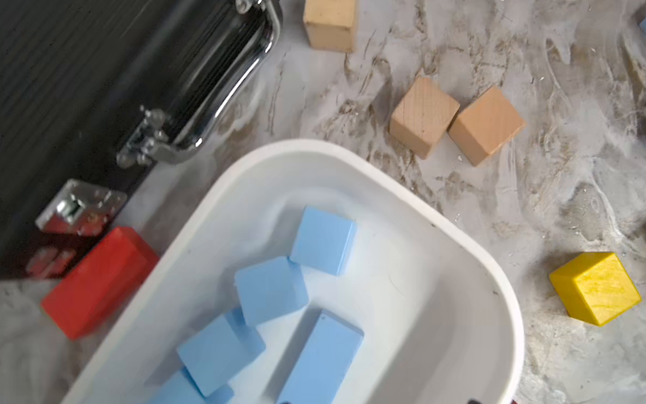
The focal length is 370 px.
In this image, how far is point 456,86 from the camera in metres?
0.235

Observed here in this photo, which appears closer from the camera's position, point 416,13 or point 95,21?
point 95,21

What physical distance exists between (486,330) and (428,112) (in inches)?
4.61

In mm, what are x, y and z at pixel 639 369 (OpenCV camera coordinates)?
(196, 98, 197)

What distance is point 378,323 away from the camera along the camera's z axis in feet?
0.729

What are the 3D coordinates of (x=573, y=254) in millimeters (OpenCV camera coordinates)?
(160, 31, 211)

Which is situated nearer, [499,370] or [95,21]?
[499,370]

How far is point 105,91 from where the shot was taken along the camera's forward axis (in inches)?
7.81

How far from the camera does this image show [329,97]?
24.6 centimetres

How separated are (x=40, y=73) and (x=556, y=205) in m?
0.292

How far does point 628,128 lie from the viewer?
0.214 m

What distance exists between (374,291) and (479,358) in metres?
0.071

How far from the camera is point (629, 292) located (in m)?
0.177

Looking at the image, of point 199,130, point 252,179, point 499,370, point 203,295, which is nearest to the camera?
point 499,370

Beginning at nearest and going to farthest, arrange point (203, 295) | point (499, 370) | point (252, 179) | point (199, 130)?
point (499, 370) < point (252, 179) < point (203, 295) < point (199, 130)

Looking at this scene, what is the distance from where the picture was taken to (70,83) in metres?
0.201

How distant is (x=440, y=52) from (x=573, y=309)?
0.175m

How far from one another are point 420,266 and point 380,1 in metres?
0.169

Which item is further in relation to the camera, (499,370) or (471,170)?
(471,170)

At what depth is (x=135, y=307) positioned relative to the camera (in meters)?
0.179

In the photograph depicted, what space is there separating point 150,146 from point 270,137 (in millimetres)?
68

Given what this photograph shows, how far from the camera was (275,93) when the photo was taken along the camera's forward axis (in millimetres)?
252

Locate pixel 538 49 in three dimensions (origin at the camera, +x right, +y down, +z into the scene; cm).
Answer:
(14.6, -9.6, 22.9)
